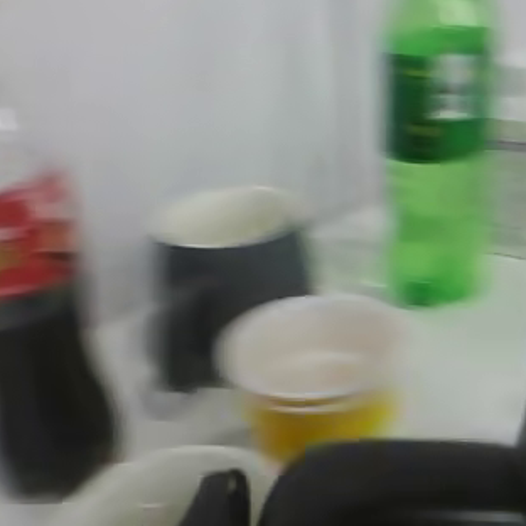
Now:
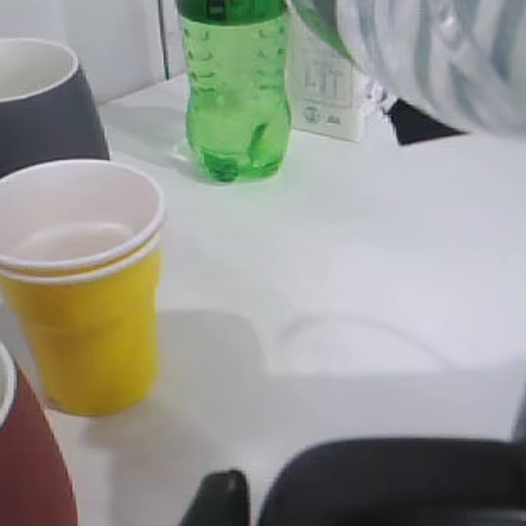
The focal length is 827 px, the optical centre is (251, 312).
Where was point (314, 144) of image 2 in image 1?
[504, 265]
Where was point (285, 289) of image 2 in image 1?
[509, 414]
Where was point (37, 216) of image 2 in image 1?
[283, 350]
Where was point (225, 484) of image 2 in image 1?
on the gripper
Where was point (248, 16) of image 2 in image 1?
[453, 154]
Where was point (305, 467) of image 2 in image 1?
on the gripper
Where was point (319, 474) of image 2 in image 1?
on the gripper
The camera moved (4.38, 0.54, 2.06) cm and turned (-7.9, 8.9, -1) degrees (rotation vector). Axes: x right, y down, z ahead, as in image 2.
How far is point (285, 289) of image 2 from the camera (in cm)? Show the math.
In image 1: (509, 414)
Lens distortion: small
With the camera's turn undone = (509, 414) rotated by (7.9, -8.9, 1) degrees = (371, 301)
Disparity in x = 371 - 285 = 86 px
Pixels from centre = 371 - 251 = 120 px
Depth = (focal length * move right - pixels from centre * move ahead) / disparity = (827 * 4.38 - 120 * 2.06) / 86 = (3622.26 - 247.2) / 86 = 3375.06 / 86 = 39.2 cm
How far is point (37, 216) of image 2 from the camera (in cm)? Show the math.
In image 1: (283, 350)
Lens distortion: small
With the camera's turn undone = (283, 350) rotated by (7.9, -8.9, 1) degrees = (154, 235)
Disparity in x = 154 - 37 = 117 px
Pixels from centre = 154 - 251 = -97 px
Depth = (focal length * move right - pixels from centre * move ahead) / disparity = (827 * 4.38 - (-97) * 2.06) / 117 = (3622.26 - (-199.82)) / 117 = 3822.08 / 117 = 32.7 cm
